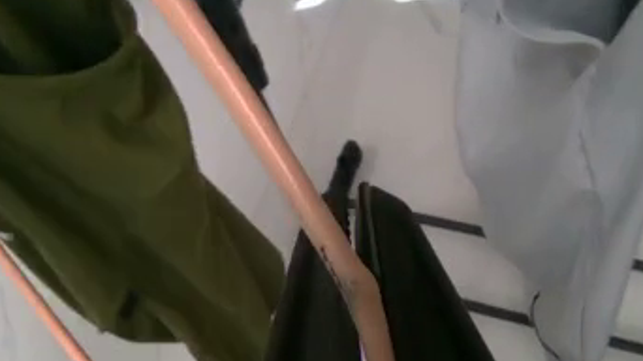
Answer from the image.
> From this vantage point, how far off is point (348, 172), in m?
1.20
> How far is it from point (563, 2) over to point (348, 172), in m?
0.86
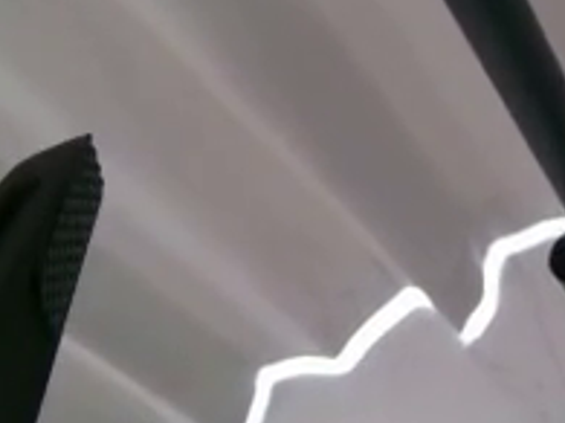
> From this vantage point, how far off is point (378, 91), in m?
1.04
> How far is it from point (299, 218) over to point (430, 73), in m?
0.24
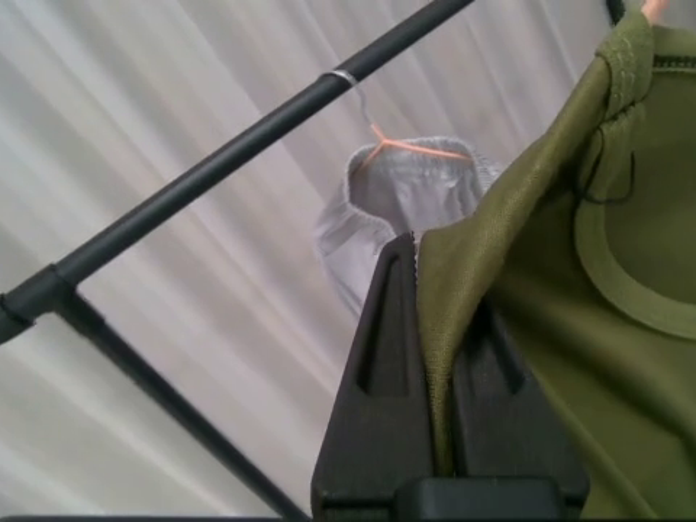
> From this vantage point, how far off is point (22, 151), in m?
0.89
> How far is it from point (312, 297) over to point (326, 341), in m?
0.12
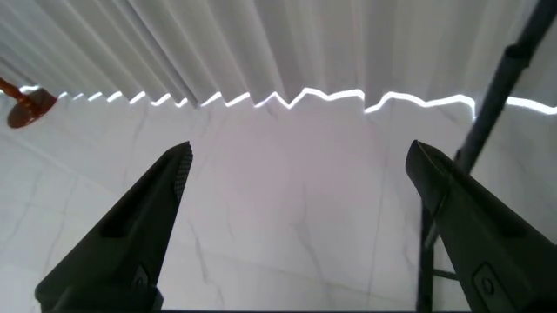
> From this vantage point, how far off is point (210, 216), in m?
1.13
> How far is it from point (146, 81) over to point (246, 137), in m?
0.68
